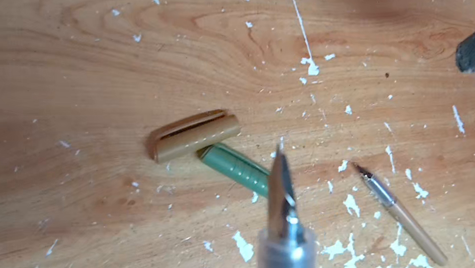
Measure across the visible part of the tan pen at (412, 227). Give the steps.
Physical span ≈ 12.3 cm
Endpoints: (354, 163), (445, 264)
Apparent span = sqrt((445 - 354)^2 + (264 - 163)^2) = 136 px
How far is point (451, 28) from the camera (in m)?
0.35
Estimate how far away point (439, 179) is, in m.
0.32
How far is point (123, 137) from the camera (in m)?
0.20
